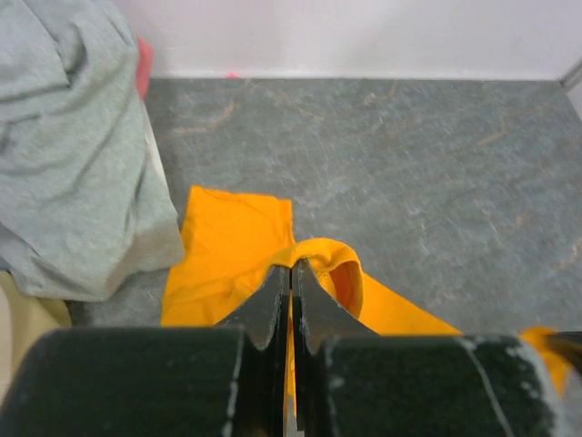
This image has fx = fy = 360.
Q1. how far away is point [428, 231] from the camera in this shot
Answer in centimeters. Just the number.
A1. 60.2

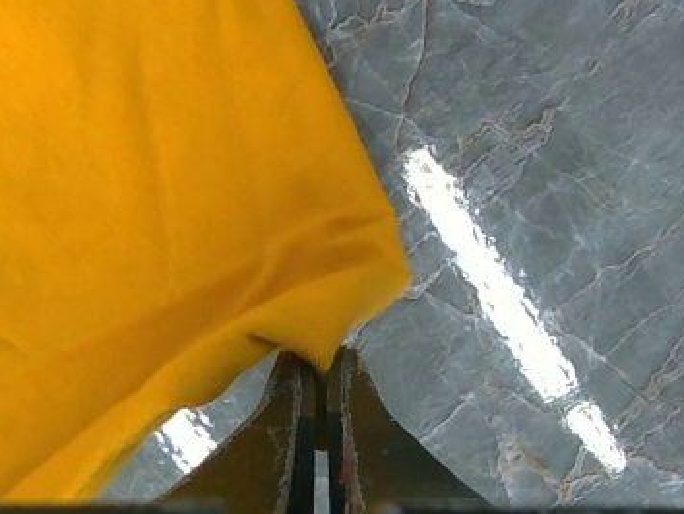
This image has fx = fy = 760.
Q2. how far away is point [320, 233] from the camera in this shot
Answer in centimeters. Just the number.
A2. 20.9

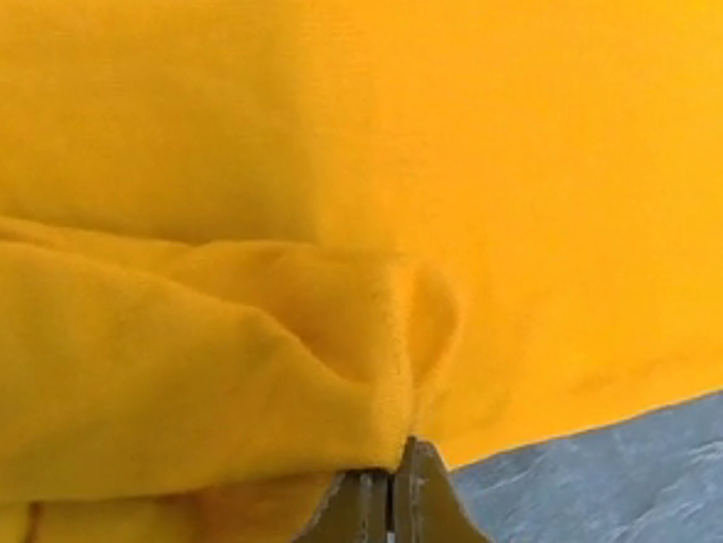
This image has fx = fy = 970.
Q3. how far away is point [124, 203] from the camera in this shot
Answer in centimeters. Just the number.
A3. 17.6

